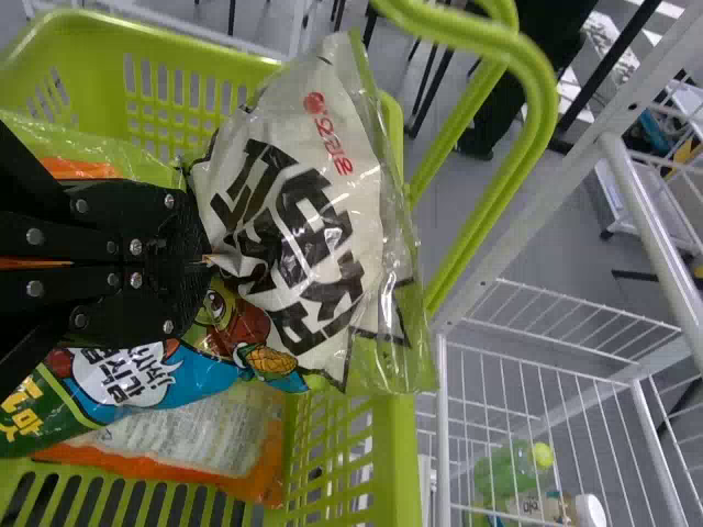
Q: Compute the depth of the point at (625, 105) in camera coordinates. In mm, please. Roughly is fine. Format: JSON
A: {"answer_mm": 266}
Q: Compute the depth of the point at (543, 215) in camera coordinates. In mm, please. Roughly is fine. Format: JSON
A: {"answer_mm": 342}
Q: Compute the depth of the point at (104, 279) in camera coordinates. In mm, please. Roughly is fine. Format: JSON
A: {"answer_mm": 122}
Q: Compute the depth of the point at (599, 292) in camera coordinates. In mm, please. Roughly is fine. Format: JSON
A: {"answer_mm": 1622}
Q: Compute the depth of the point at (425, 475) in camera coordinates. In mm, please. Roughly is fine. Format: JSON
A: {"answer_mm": 655}
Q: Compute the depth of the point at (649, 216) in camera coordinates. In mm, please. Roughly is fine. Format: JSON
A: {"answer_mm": 227}
